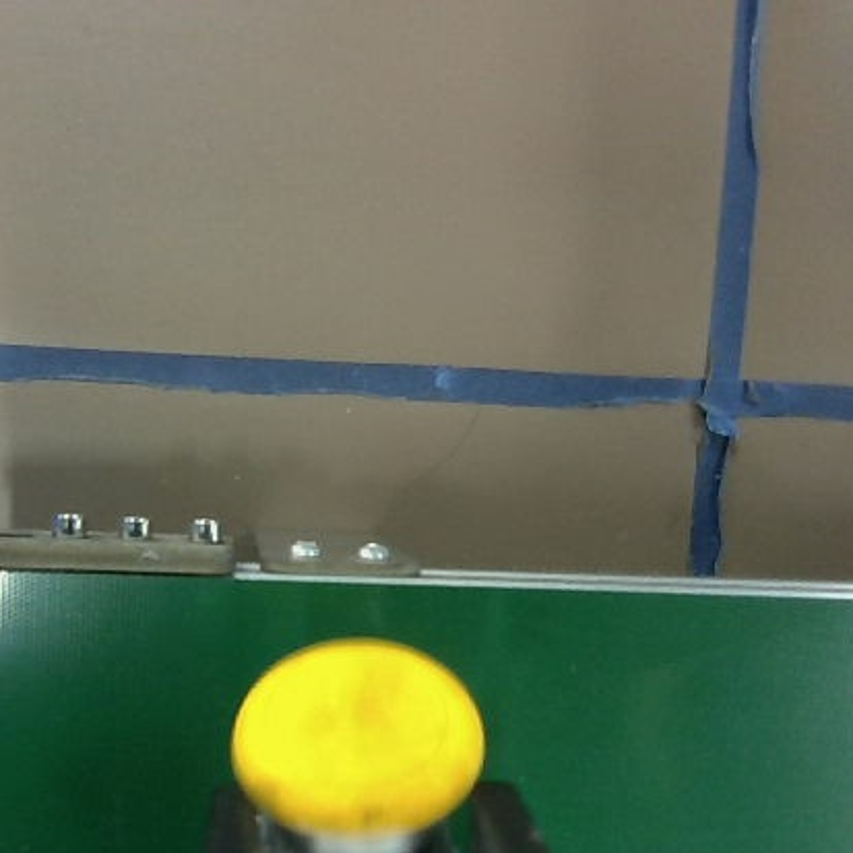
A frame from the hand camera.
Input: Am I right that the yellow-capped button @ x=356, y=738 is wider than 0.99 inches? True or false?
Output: True.
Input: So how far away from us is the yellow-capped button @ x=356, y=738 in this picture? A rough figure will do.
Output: Roughly 0.16 metres from the viewpoint.
